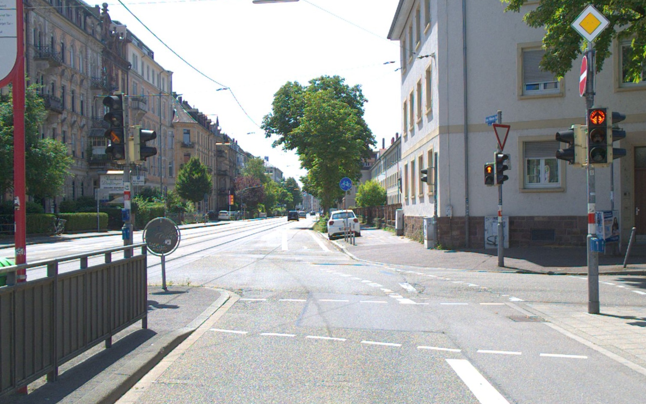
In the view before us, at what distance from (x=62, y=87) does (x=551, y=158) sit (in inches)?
1823

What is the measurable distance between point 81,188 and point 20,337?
60.1 m

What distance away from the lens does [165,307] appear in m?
10.6

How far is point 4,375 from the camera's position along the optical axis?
186 inches

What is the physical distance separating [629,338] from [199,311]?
19.7 ft

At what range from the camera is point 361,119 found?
66.0m

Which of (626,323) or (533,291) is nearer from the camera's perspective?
(626,323)

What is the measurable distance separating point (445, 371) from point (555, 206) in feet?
56.9

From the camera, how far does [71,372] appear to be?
5.94m

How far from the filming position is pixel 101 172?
57084 mm

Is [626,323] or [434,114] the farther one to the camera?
[434,114]

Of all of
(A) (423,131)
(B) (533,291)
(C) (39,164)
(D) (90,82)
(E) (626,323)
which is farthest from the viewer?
(D) (90,82)

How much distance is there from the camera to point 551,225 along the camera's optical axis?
22743 millimetres

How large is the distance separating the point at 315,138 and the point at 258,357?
4653cm

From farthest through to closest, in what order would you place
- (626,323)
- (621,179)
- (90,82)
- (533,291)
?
(90,82) > (621,179) > (533,291) > (626,323)

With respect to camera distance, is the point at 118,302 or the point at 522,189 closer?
the point at 118,302

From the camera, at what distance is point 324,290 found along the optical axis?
1317 cm

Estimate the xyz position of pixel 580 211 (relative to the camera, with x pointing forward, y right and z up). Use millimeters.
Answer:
(22420, 8454, -296)

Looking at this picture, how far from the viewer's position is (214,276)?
15731mm

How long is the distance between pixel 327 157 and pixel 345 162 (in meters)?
1.86

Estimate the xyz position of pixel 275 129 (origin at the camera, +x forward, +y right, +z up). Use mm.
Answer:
(61100, -4170, 6117)

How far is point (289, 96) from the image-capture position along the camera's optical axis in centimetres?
6507

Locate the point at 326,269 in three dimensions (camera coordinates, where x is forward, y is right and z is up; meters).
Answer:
(18.14, 0.09, -1.71)
